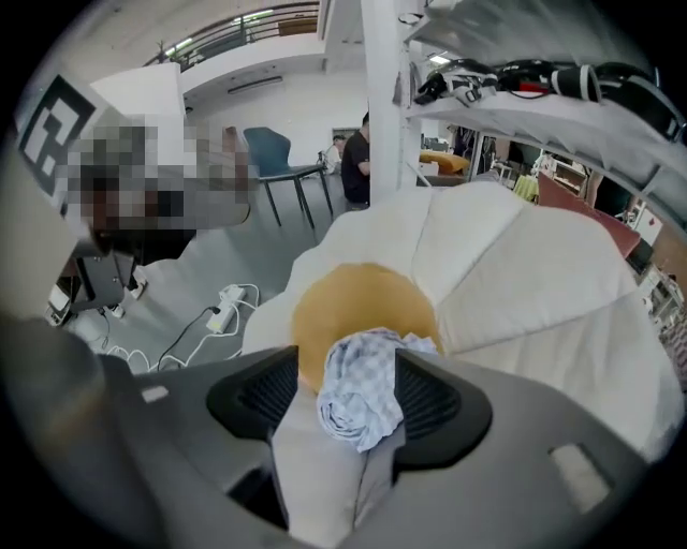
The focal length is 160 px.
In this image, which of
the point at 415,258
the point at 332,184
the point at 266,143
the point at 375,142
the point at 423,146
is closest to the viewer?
the point at 415,258

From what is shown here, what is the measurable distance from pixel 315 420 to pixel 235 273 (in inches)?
35.37

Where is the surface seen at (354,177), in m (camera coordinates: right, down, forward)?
(0.066, -0.806, 1.267)

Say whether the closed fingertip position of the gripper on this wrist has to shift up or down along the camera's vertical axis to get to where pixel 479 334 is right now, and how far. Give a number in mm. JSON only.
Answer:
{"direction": "down", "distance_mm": 61}

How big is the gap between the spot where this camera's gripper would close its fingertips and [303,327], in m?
0.274

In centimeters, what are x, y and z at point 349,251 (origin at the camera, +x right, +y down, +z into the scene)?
(0.8, -6.6, 51.4)

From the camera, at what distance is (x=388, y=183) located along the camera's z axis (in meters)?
0.888

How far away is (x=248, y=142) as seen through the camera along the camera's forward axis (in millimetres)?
835

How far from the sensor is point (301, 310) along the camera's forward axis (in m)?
0.390

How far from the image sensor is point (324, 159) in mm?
2727

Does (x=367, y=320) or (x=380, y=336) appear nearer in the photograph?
(x=380, y=336)

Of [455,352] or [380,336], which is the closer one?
[380,336]

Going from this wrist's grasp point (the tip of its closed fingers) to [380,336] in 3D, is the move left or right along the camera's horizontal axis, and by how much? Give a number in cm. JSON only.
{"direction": "right", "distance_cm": 5.7}

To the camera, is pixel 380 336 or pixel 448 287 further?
pixel 448 287

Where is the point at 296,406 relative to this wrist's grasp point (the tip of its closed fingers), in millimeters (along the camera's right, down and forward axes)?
(-95, 223, 162)

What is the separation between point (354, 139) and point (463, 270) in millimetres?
1341

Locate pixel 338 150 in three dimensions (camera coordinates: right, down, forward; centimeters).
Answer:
(-15.8, -233.0, 268.9)

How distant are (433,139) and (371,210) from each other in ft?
18.164

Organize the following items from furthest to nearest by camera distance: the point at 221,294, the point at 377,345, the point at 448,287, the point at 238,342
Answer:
the point at 221,294 → the point at 238,342 → the point at 448,287 → the point at 377,345

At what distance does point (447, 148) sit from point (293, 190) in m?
4.652

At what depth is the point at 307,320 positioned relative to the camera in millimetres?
367

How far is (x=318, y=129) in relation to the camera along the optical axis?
294.4 centimetres

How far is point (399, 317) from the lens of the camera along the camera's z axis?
0.350 meters

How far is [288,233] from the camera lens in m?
1.167

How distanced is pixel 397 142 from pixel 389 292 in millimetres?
840

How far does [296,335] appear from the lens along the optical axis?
13.43 inches

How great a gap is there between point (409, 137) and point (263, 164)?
989 millimetres
